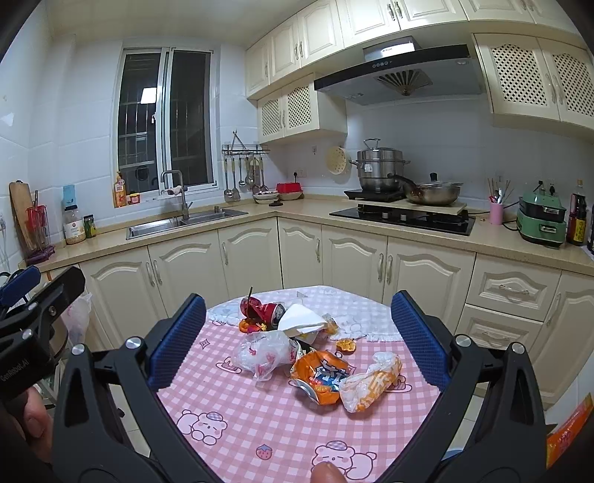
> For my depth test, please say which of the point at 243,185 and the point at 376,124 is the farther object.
The point at 243,185 is further away.
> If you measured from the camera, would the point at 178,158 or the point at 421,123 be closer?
It looks like the point at 421,123 is nearer.
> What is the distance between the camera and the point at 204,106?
1.69 m from the camera.
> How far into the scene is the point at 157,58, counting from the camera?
That's 1.28 m.
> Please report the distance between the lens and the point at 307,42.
1.18 m or so.
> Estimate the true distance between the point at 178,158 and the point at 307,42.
Approximately 1.35 m.
